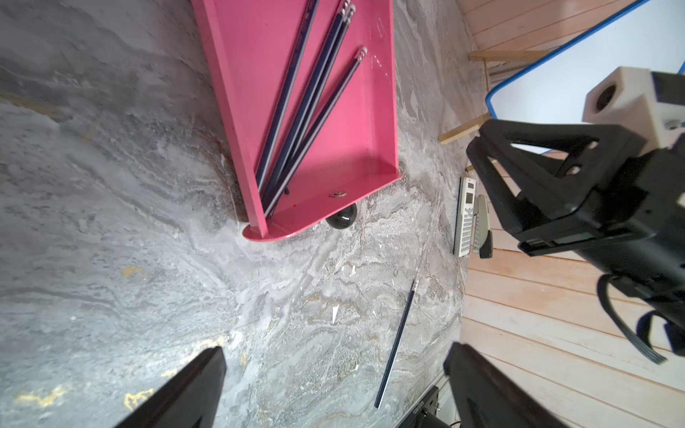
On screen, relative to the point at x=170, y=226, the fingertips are lower.
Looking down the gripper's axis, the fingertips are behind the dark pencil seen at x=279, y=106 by 13.0 cm.
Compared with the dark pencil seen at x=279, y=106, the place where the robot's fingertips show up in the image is lower.
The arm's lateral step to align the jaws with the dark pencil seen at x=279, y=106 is 4.1 cm left.
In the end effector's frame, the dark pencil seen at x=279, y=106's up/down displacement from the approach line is 7.8 cm up.
